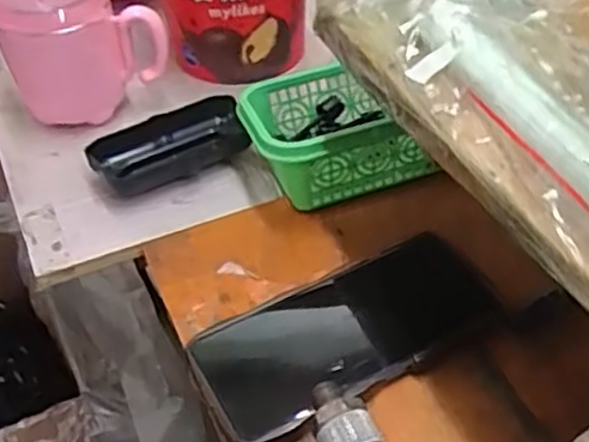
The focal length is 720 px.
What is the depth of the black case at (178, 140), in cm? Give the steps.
Endpoints: (92, 170), (238, 115)
True span ~ 10.9 cm
Span in pixels = sqrt((238 - 92)**2 + (170 - 115)**2) = 156 px
Depth = focal length * true span / span in pixels = 720 * 10.9 / 156 = 50.3 cm
